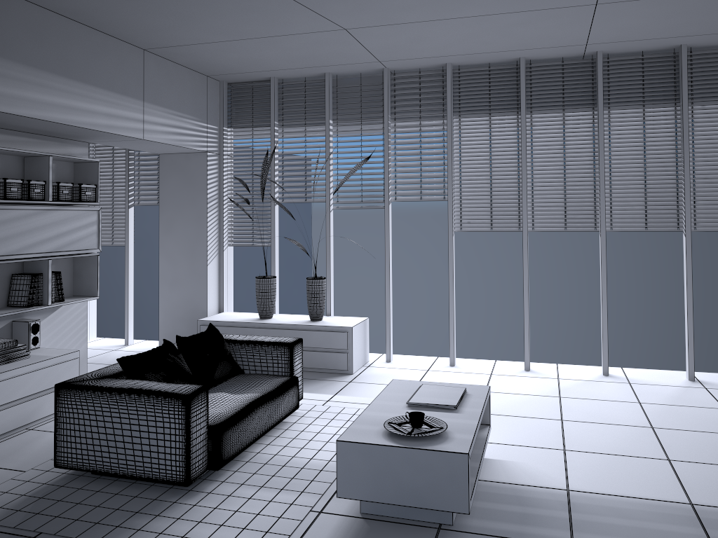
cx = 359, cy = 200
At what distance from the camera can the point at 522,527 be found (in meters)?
2.96

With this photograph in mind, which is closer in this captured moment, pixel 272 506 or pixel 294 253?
pixel 272 506

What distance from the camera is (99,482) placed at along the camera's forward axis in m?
3.49

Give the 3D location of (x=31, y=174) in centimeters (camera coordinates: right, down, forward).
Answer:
(-268, -21, 505)

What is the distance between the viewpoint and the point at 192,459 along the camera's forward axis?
3320 mm

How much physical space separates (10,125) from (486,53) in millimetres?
4157

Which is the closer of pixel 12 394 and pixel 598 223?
pixel 12 394

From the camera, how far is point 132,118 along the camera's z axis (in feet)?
18.1

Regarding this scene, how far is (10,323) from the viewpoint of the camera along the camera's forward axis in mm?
4958

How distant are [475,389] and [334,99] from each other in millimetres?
3754

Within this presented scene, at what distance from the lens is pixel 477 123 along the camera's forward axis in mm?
6292

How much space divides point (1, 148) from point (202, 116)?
2.35 m

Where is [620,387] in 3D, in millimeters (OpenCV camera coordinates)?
(2263, 1625, 5354)

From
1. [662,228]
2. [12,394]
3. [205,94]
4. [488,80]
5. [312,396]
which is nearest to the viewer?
[12,394]

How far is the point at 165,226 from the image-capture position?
6863mm

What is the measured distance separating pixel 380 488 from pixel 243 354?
2.04m

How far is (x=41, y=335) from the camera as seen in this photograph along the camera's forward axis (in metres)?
5.26

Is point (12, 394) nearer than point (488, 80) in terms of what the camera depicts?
Yes

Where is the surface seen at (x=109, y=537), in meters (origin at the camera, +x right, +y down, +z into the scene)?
(-1.16, 1.57, 2.88)

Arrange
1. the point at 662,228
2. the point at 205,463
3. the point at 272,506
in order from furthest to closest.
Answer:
the point at 662,228
the point at 205,463
the point at 272,506

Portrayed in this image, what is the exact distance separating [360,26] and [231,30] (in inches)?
42.5

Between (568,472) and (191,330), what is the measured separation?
172 inches

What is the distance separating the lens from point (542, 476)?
11.6ft
